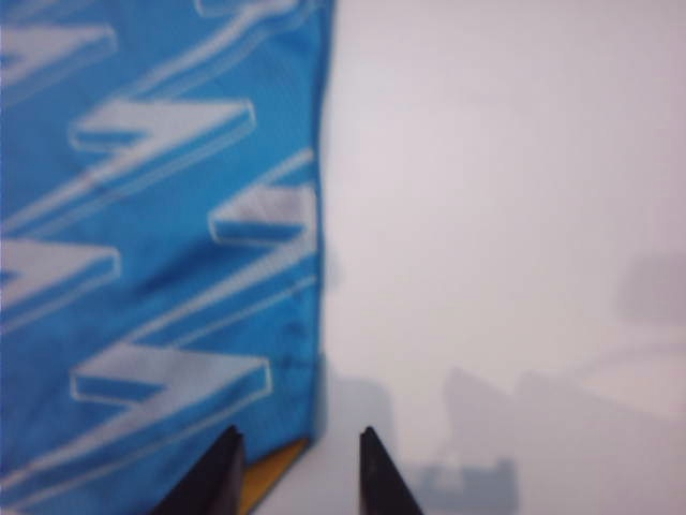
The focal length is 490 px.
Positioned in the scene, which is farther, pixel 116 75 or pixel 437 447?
pixel 116 75

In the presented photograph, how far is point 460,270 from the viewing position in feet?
0.661

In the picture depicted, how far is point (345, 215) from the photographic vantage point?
214mm

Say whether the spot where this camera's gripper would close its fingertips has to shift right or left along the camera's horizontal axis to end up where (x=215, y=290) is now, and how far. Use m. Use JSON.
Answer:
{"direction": "left", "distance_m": 0.050}

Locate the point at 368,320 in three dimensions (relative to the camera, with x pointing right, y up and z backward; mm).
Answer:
(8, -27, -203)

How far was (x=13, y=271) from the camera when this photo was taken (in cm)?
23.1

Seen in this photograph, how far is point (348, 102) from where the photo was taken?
0.227 meters

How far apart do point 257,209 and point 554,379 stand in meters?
0.141

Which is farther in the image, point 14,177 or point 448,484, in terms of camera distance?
point 14,177

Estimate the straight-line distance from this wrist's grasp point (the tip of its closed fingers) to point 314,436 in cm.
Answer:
10.7

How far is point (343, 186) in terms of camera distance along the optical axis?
218 millimetres

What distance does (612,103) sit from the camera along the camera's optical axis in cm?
20.8

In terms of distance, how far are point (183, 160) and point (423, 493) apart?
0.177m

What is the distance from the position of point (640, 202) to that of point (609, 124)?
0.035m

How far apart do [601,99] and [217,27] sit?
181mm

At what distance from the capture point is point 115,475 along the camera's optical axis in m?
0.204

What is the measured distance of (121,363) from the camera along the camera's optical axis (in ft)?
0.706

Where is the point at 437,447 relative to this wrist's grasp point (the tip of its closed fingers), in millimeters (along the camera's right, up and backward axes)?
(43, -37, -93)

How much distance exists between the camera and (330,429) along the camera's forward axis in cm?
19.6

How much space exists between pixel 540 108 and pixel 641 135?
0.136 feet

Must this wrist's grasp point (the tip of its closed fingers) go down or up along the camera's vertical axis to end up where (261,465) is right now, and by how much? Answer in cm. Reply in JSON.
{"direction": "down", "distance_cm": 4.6}

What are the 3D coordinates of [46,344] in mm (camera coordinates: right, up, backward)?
(-137, -40, -221)

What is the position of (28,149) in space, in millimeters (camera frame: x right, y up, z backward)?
(-160, 53, -244)

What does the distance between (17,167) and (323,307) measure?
17.1 centimetres
